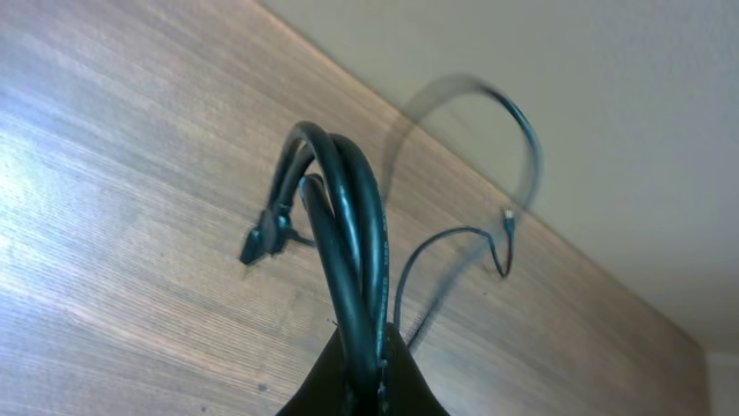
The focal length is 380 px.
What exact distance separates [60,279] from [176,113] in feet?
0.572

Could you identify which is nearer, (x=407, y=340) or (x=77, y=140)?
(x=77, y=140)

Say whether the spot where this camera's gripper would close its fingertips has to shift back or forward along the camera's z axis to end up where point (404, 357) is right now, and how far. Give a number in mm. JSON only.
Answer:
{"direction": "back", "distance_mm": 23}

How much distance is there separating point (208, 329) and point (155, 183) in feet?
0.466

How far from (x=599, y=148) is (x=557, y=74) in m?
0.128

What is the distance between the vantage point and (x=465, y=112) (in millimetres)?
488

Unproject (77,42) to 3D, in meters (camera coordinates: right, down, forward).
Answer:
(-0.266, -0.152, 0.337)

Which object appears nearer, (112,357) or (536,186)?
(112,357)

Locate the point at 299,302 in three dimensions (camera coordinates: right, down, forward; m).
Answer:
(-0.073, 0.095, 0.384)

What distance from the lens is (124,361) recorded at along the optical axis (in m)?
0.298

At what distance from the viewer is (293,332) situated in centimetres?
37.3

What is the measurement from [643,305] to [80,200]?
0.920m

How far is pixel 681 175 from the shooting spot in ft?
1.497

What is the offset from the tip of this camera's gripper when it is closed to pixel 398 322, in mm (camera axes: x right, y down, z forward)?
(34, 99, 343)

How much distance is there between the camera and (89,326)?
29.2 centimetres

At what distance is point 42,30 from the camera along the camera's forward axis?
325 mm

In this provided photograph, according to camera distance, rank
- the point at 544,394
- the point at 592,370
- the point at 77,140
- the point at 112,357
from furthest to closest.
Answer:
the point at 592,370 > the point at 544,394 > the point at 77,140 > the point at 112,357

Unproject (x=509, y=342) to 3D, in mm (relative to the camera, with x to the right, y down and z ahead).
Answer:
(196, 187, 524)

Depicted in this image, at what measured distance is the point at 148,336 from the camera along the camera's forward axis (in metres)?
0.310

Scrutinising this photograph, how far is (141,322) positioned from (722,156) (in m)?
0.616

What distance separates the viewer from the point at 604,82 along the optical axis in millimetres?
390

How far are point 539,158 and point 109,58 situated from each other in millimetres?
511

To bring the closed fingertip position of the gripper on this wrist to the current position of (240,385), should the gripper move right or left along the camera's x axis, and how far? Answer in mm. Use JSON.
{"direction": "left", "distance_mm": 116}

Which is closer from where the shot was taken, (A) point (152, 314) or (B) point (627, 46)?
(A) point (152, 314)

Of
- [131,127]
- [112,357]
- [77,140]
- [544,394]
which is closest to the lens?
[112,357]

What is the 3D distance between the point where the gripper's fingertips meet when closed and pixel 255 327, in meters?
0.293

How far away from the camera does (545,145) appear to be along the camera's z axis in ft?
1.604
